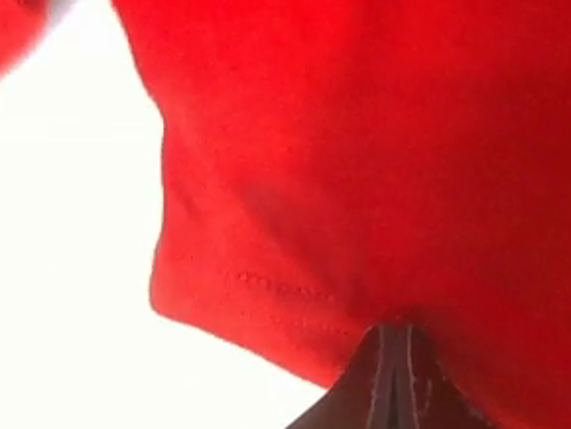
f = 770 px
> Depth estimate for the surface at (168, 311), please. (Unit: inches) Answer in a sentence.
The depth is 7.0 inches.
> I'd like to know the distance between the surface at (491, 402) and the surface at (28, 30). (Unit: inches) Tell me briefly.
Roughly 4.9 inches in a straight line.
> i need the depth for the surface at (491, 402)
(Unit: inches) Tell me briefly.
Estimated at 5.5 inches.
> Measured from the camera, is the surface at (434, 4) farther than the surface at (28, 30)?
no
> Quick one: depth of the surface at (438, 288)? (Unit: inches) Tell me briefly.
Depth: 5.5 inches.
